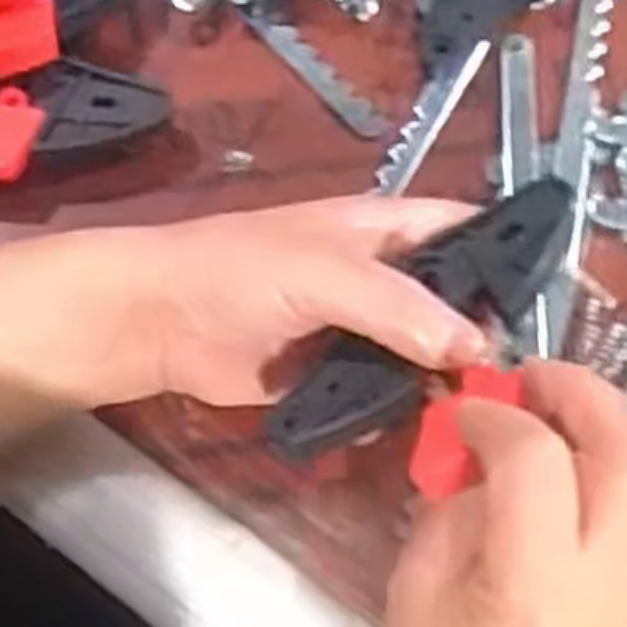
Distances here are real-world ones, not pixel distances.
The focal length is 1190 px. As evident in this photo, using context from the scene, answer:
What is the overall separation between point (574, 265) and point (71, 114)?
20.0cm

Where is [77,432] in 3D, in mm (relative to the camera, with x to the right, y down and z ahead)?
(-86, 43, 430)

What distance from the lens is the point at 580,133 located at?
0.482 meters

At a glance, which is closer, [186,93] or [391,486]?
[391,486]

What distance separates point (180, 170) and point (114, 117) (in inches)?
1.30

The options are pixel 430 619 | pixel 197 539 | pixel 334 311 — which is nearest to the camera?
pixel 430 619

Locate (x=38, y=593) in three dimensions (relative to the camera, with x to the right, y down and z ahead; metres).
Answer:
(-0.134, 0.136, 0.570)

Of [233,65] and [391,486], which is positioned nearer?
[391,486]

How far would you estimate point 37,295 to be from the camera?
38.3cm

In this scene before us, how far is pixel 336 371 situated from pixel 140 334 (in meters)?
0.065

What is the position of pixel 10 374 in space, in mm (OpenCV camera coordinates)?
(-100, 20, 389)

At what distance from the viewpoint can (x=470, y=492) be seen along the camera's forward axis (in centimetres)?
34.4

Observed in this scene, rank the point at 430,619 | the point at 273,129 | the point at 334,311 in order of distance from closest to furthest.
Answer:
the point at 430,619 → the point at 334,311 → the point at 273,129

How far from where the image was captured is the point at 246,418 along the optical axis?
44.2cm

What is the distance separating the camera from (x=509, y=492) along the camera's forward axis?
0.980 ft

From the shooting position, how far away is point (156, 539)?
417 millimetres

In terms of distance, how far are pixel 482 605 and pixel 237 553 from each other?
13.5 cm

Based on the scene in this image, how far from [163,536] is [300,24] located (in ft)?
0.709

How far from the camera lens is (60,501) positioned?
1.365ft

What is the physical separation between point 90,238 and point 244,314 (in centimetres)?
5.8

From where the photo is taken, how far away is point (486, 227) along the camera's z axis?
39.5 cm

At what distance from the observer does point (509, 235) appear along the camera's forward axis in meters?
0.391
